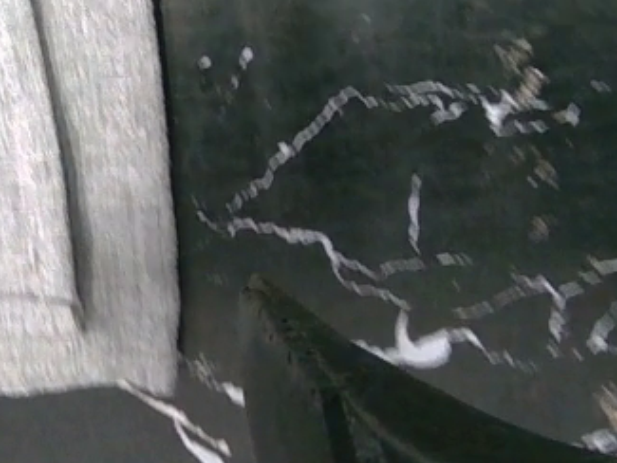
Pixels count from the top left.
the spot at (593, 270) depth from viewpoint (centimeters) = 18.4
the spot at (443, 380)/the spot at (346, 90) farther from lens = spot at (443, 380)
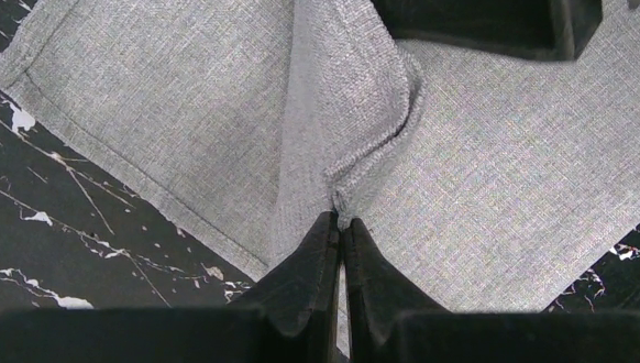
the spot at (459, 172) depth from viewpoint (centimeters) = 22.6
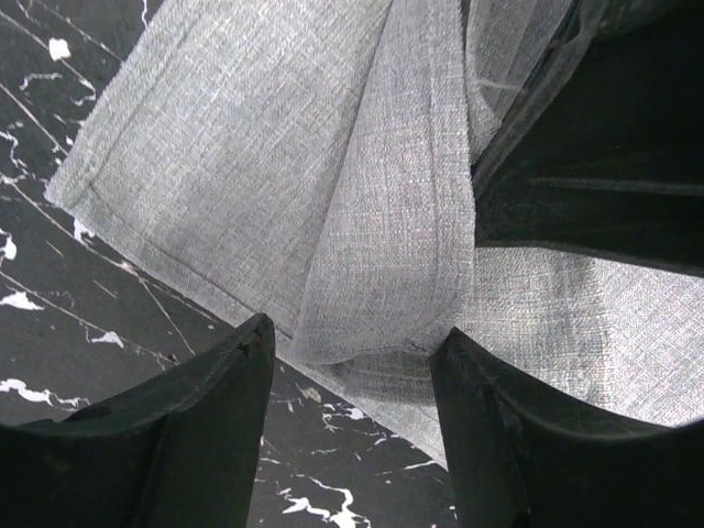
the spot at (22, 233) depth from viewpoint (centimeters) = 16.7
